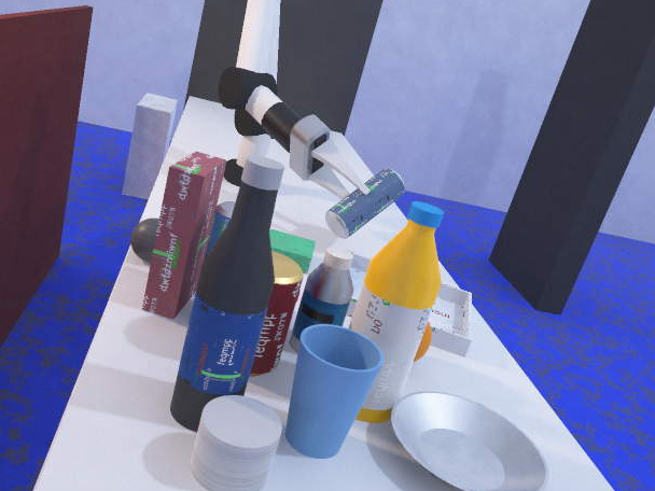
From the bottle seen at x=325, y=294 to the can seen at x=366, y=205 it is 346 millimeters.
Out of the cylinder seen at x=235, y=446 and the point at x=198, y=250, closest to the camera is the cylinder seen at x=235, y=446.
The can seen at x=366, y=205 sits 979 millimeters from the camera.
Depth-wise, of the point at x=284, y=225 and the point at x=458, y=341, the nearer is the point at x=458, y=341.
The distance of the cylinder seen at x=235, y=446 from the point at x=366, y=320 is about 181 millimeters.
